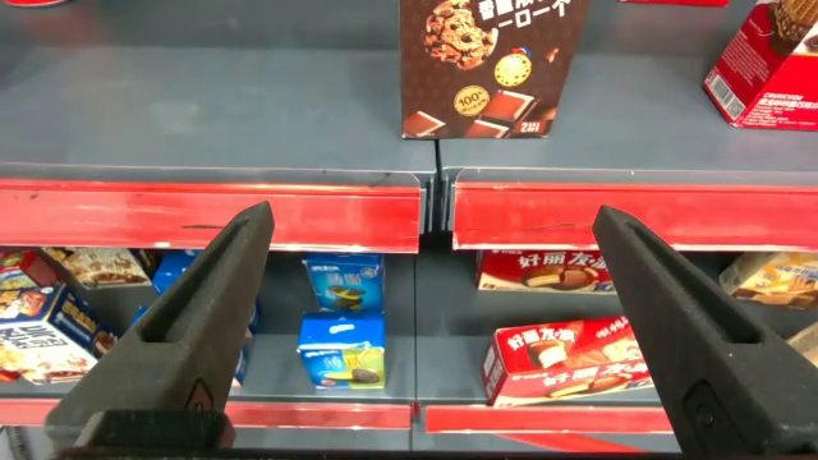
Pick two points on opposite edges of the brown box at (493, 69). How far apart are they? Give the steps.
Physical span ≈ 8.7 cm
Endpoints: (401, 69), (568, 69)
Span in the image = 568 - 401 = 167 px
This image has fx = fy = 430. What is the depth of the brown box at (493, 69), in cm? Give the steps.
Depth = focal length · physical span / span in the image = 430 · 8.7 / 167 = 22.4 cm
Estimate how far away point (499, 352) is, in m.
0.50
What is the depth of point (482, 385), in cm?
56.2
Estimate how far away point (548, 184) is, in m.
0.24
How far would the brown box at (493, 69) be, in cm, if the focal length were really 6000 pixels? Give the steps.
Depth = focal length · physical span / span in the image = 6000 · 8.7 / 167 = 312.6 cm
